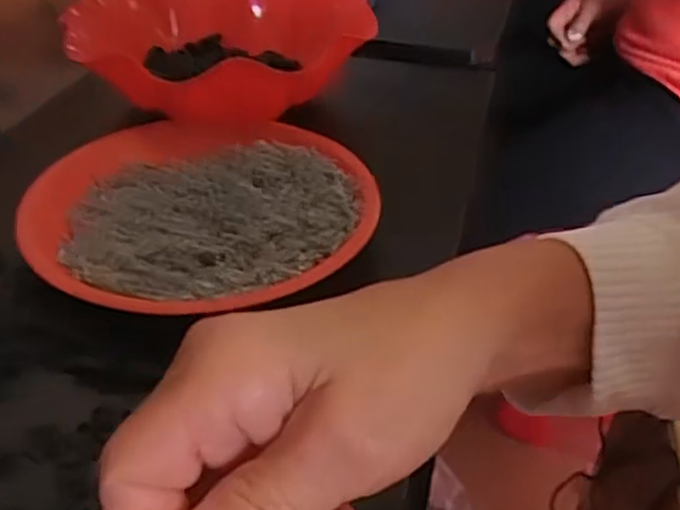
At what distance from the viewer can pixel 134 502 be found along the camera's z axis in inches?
7.29

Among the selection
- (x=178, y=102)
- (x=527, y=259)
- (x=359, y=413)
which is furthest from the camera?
(x=178, y=102)

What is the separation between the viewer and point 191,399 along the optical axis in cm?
18.7

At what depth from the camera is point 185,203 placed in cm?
42.4

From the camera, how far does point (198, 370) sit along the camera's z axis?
0.191 m

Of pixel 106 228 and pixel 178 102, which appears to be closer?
pixel 106 228

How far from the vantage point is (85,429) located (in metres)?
0.309

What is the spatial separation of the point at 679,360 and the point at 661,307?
0.84 inches

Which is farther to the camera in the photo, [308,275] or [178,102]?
[178,102]

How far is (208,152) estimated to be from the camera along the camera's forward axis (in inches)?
18.25

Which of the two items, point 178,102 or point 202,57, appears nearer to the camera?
point 178,102

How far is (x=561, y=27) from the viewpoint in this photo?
1135mm

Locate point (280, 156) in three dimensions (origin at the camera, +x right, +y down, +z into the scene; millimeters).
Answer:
(-36, -60, 442)

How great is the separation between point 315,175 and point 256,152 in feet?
0.157

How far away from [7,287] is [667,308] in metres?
0.313

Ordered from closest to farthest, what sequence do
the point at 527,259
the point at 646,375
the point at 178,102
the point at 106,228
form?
the point at 527,259 < the point at 646,375 < the point at 106,228 < the point at 178,102

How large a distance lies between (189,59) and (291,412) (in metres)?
0.463

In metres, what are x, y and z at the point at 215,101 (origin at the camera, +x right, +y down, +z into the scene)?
(-0.081, -0.100, 0.470)

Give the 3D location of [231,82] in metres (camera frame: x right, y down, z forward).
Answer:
(-0.069, -0.110, 0.460)

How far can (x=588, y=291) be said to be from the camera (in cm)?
24.5

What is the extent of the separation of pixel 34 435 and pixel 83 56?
0.917ft

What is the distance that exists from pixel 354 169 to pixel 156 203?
119 mm

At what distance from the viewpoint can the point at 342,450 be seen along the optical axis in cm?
18.1
